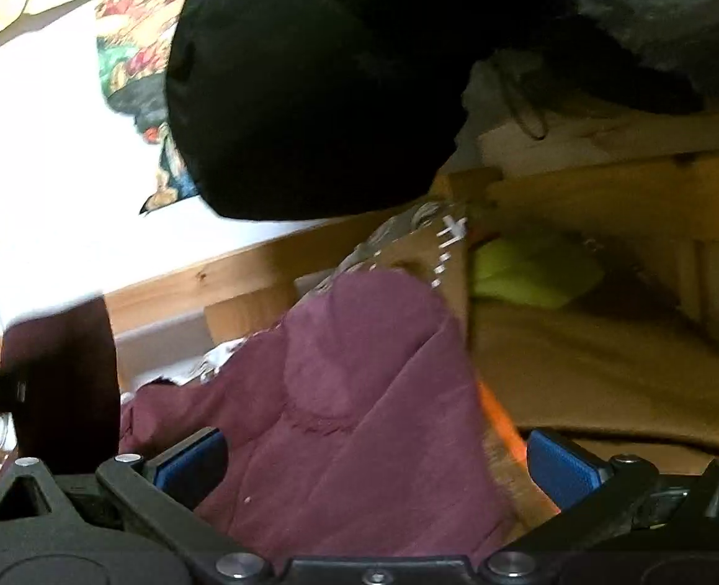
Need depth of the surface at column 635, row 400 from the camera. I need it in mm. 201
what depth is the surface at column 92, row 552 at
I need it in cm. 5.1
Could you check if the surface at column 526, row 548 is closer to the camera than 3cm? No
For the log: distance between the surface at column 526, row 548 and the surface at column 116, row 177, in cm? 66.6
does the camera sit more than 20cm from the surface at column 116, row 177 Yes
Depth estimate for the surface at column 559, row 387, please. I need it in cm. 23.4
